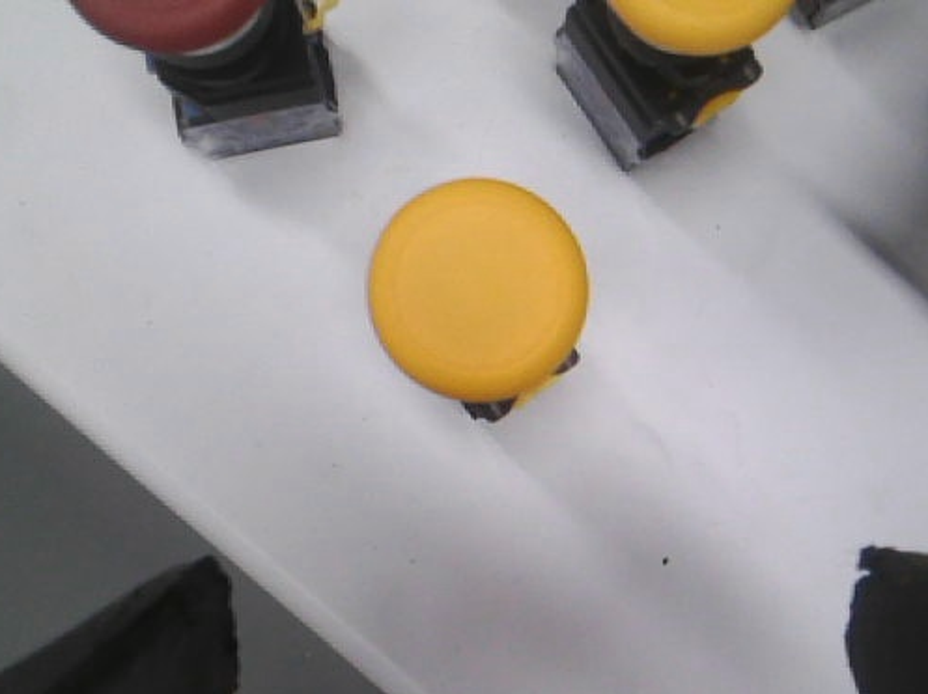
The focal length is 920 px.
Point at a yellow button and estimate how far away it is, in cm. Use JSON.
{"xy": [477, 280], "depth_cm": 15.5}
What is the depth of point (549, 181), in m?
0.232
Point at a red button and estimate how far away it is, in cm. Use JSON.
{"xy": [195, 28], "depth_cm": 15.6}
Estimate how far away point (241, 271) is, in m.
0.226
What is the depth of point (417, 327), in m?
0.153
